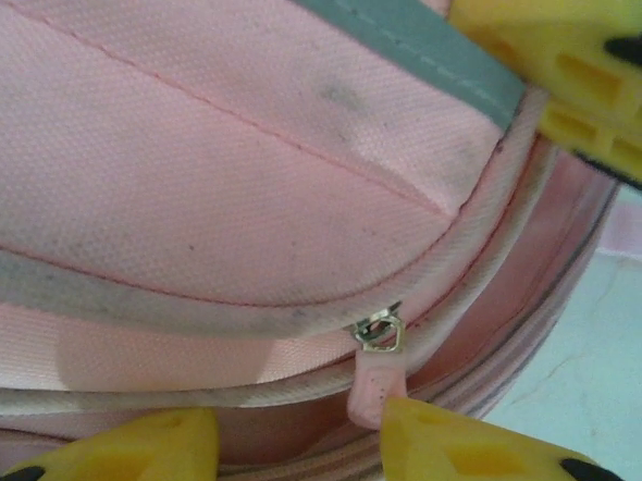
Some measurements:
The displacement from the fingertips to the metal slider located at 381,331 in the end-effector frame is 1.6 cm to the right, 2.1 cm up and 0.2 cm forward.
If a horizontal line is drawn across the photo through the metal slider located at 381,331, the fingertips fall below it.
